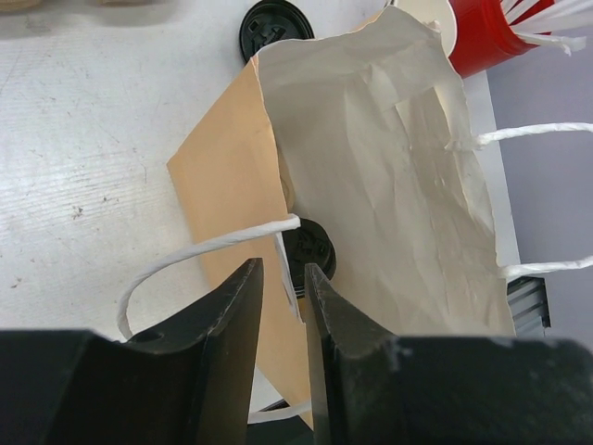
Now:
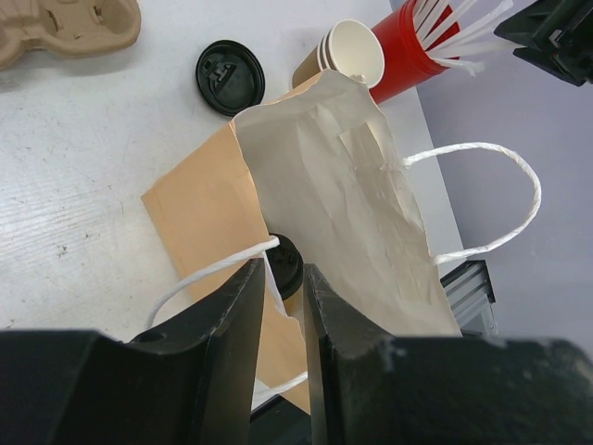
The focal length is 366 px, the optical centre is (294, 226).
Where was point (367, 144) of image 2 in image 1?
[430, 115]
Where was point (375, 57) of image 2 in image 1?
[447, 27]
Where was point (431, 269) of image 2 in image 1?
[496, 282]
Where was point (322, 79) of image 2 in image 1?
[383, 20]
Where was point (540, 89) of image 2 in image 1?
out of view
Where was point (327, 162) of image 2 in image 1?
[376, 139]
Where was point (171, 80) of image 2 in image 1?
[213, 39]
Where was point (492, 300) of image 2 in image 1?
[547, 324]
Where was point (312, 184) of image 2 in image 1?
[356, 164]
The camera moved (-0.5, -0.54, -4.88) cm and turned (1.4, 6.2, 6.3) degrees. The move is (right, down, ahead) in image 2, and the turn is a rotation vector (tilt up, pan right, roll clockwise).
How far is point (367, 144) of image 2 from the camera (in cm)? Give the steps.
Match in image 1: (430, 115)
Lens distortion: small
Corrected for the turn = (430, 115) rotated by (-1.4, -6.2, -6.3) degrees = (374, 116)
Disparity in y = 116 - 144 = -28 px
Pixels from centre = 116 - 226 = -110 px
Depth = (focal length * move down - pixels from centre * move ahead) / disparity = (366 * (-0.54) - (-110) * (-4.88)) / (-28) = (-197.64 - 536.8) / (-28) = -734.44 / (-28) = 26.2 cm
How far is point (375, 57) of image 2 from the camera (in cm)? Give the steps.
Match in image 1: (447, 27)
Lens distortion: small
Corrected for the turn = (447, 27) rotated by (-1.4, -6.2, -6.3) degrees = (380, 32)
Disparity in y = 32 - 57 = -25 px
Pixels from centre = 32 - 226 = -194 px
Depth = (focal length * move down - pixels from centre * move ahead) / disparity = (366 * (-0.54) - (-194) * (-4.88)) / (-25) = (-197.64 - 946.72) / (-25) = -1144.36 / (-25) = 45.8 cm
